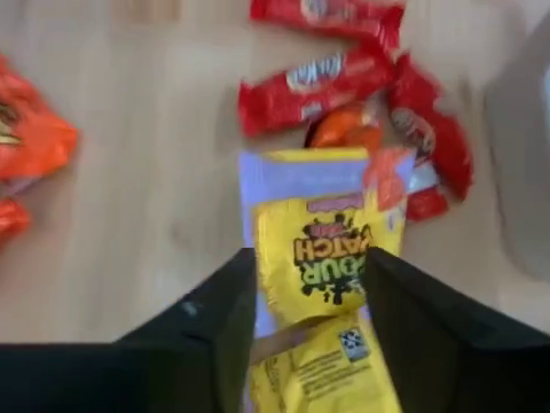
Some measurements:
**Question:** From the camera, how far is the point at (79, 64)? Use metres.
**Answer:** 0.210 m.

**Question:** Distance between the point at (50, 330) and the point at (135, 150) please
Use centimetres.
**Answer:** 9.4 cm.

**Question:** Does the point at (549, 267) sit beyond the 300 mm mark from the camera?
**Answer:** No.

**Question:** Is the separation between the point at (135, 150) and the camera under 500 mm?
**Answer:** Yes.

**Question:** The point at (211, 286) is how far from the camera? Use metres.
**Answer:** 0.078 m.

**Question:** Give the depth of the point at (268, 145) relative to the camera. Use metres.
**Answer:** 0.203 m.

